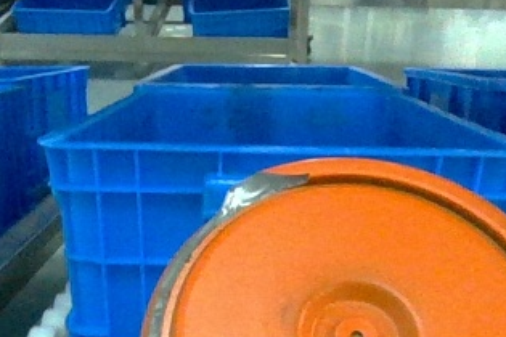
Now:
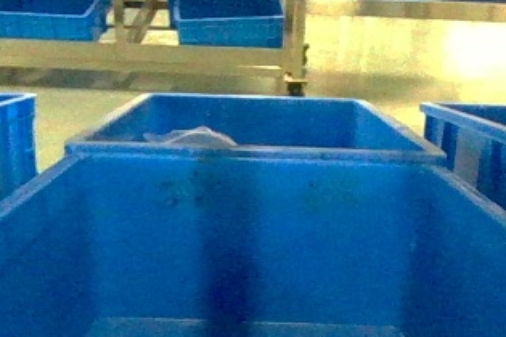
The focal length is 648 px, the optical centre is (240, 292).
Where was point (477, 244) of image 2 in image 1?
[421, 130]
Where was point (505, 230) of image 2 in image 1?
[433, 113]
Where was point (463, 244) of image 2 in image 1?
[413, 134]
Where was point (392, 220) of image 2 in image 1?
[371, 134]
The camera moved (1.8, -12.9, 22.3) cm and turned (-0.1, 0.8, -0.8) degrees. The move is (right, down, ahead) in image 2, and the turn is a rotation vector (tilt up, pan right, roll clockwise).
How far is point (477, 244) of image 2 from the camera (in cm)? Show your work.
Same point in image 1: (421, 130)
Lens distortion: small
Corrected for the turn = (421, 130) rotated by (0.1, -0.8, 0.8) degrees = (414, 132)
Shift in y = 132 - 244 = -112 px
Pixels from centre = 132 - 292 = -160 px
Depth = (focal length · move down - pixels from centre · move ahead) / shift = (648 · (-12.9) - (-160) · 22.3) / (-112) = (-8359.2 - (-3568)) / (-112) = -4791.2 / (-112) = 42.8 cm
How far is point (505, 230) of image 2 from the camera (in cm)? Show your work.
Same point in image 1: (433, 113)
Lens distortion: small
Corrected for the turn = (433, 113) rotated by (0.1, -0.8, 0.8) degrees = (426, 115)
Shift in y = 115 - 230 = -115 px
Pixels from centre = 115 - 292 = -177 px
Depth = (focal length · move down - pixels from centre · move ahead) / shift = (648 · (-12.9) - (-177) · 22.3) / (-115) = (-8359.2 - (-3947.1)) / (-115) = -4412.1 / (-115) = 38.4 cm
